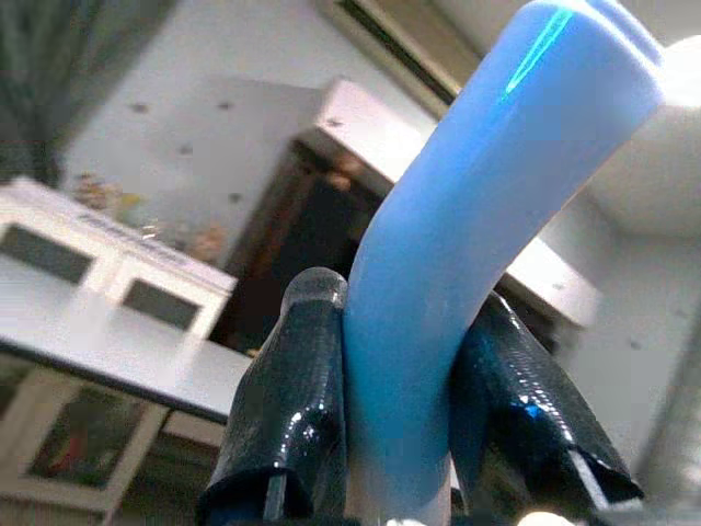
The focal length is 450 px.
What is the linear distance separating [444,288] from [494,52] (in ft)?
0.120

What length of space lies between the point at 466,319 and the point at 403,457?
27mm

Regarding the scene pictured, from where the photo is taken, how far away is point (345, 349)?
74 mm

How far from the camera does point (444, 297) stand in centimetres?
6.7

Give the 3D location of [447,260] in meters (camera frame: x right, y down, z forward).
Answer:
(0.014, 0.000, 0.065)

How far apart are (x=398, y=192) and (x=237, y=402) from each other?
40 millimetres

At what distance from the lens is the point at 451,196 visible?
63 millimetres

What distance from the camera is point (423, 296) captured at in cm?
6.7

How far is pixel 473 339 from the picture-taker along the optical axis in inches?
2.70

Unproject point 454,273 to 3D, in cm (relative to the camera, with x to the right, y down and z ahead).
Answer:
(1.5, 0.2, 6.6)

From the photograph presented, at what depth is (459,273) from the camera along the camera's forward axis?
6.6cm

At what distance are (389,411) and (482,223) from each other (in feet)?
0.112

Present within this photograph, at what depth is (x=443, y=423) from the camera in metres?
0.074

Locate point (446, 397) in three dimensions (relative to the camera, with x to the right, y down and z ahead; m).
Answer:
(0.016, 0.023, 0.073)

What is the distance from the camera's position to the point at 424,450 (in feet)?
0.247

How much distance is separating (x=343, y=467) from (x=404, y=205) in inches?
1.54

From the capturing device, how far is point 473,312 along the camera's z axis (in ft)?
0.226
